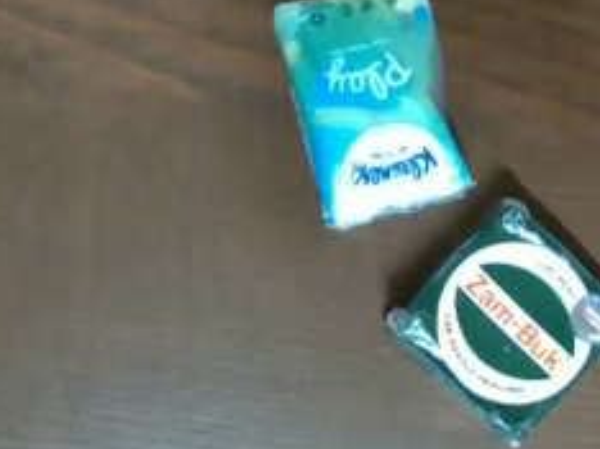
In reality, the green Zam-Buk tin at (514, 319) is 6.2 centimetres wide.
